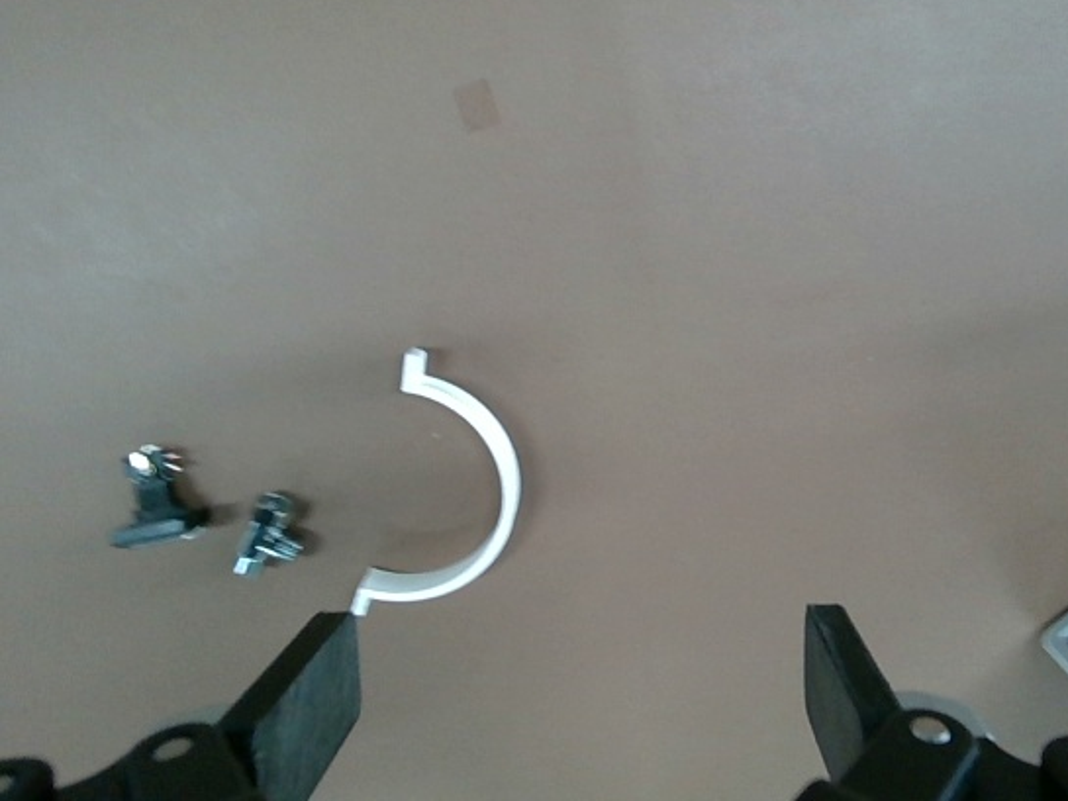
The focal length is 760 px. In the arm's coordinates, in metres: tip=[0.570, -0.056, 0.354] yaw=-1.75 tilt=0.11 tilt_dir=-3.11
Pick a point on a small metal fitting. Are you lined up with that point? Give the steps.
Small metal fitting: pixel (267, 541)
Where the gripper would land: (605, 327)
Error right in the picture ≈ -0.237 m
Error up in the picture ≈ -0.143 m
Picture right, in the arm's axes = (cos(yaw), sin(yaw)) = (cos(-1.75), sin(-1.75)) = (-0.178, -0.984)
Picture up, in the arm's axes = (-sin(yaw), cos(yaw)) = (0.984, -0.178)
Move = error right * picture right + error up * picture up = -0.237 * (-0.178, -0.984) + (-0.143) * (0.984, -0.178) = (-0.099, 0.259) m
New position = tip + move = (0.570, -0.056) + (-0.099, 0.259) = (0.471, 0.203) m
Distance to move = sqrt((-0.099)^2 + 0.259^2) = 0.277 m
Lined up (within 0.02 m)? 0.277 >= 0.02, so no
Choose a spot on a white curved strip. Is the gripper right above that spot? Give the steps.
White curved strip: pixel (388, 586)
Where the gripper would land: (605, 327)
Error right in the picture ≈ -0.157 m
Error up in the picture ≈ -0.181 m
Picture right, in the arm's axes = (cos(yaw), sin(yaw)) = (cos(-1.75), sin(-1.75)) = (-0.178, -0.984)
Picture up, in the arm's axes = (-sin(yaw), cos(yaw)) = (0.984, -0.178)
Move = error right * picture right + error up * picture up = -0.157 * (-0.178, -0.984) + (-0.181) * (0.984, -0.178) = (-0.150, 0.187) m
New position = tip + move = (0.570, -0.056) + (-0.150, 0.187) = (0.420, 0.131) m
Distance to move = sqrt((-0.150)^2 + 0.187^2) = 0.240 m
Lined up (within 0.02 m)? 0.240 >= 0.02, so no
